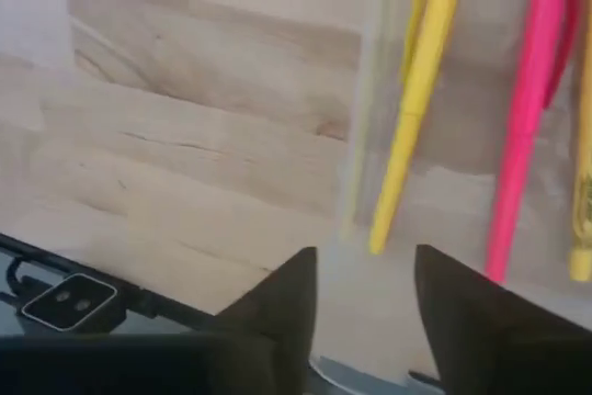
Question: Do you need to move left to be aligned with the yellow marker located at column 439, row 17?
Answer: nope

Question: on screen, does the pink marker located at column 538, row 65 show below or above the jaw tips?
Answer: above

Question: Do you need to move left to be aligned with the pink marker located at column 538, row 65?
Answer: nope

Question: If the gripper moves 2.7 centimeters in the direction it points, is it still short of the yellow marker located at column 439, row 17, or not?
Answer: yep

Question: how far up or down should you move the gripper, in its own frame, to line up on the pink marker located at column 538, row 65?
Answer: 5.7 centimeters up

